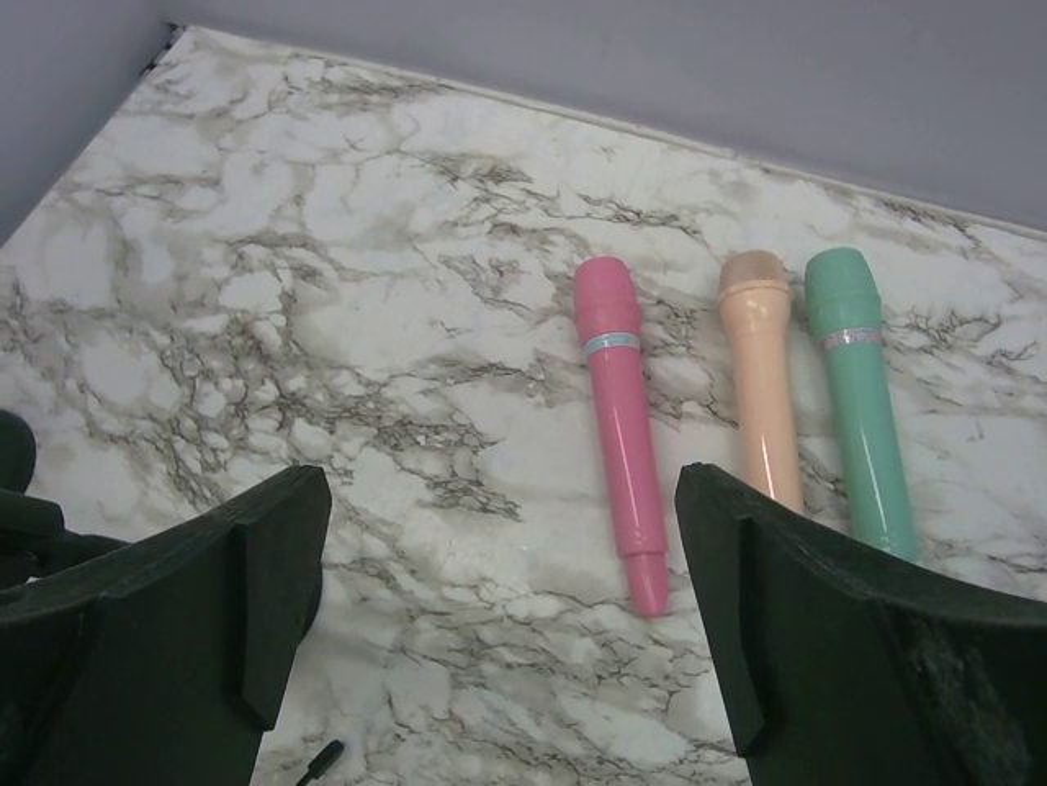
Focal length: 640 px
[request] how wide the pink microphone at <606, 293> is? Reply in plain English.
[reply] Looks like 3.2 centimeters.
[request] Estimate how far from the lens the pink microphone at <606, 293> is. Reply in plain English.
[reply] Somewhere near 42.9 centimeters.
[request] What does the pink microphone at <606, 293> measure lengthwise? Reply in plain English.
[reply] About 23.3 centimeters.
[request] Camera-to-teal-green microphone at <844, 307> range? Reply in plain English.
[reply] Depth: 40.5 centimeters.
